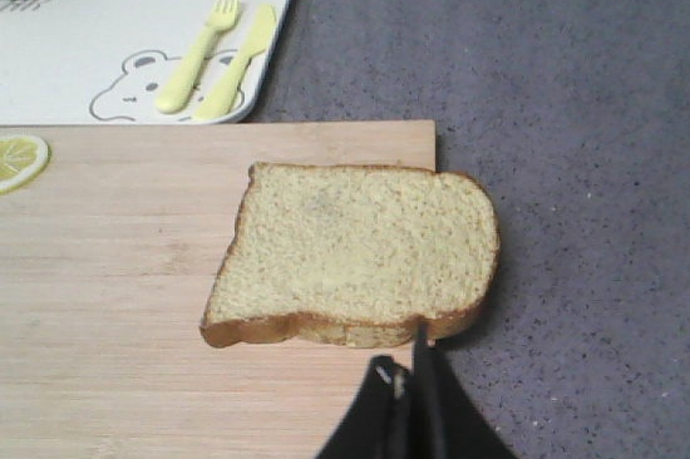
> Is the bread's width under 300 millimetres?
Yes.
